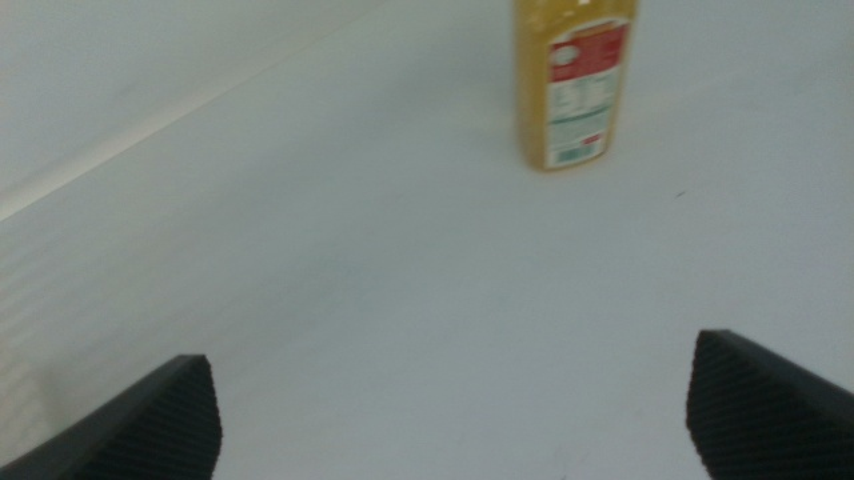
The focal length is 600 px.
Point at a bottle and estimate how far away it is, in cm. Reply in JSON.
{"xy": [574, 32], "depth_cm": 31.2}
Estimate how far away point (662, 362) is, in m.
0.343
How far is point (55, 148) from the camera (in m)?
0.506
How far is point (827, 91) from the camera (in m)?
0.402
